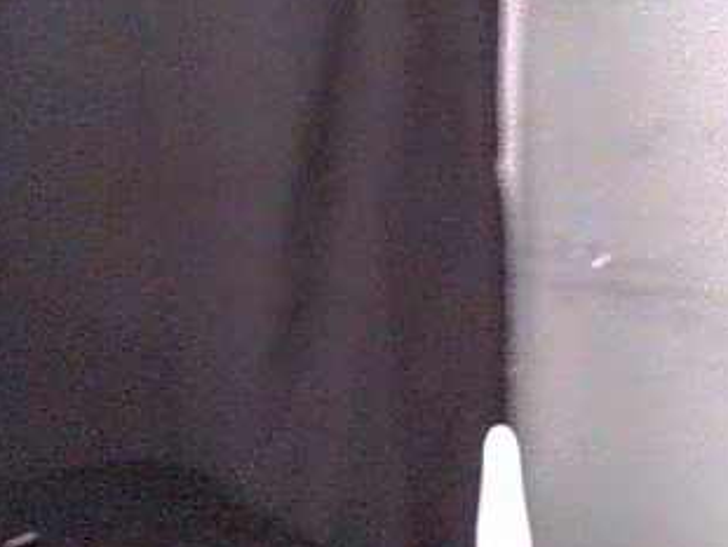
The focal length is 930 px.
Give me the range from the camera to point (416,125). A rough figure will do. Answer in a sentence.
It's about 82 centimetres away.
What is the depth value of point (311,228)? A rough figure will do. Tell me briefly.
Maybe 82 centimetres.
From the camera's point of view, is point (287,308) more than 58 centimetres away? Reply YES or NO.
YES
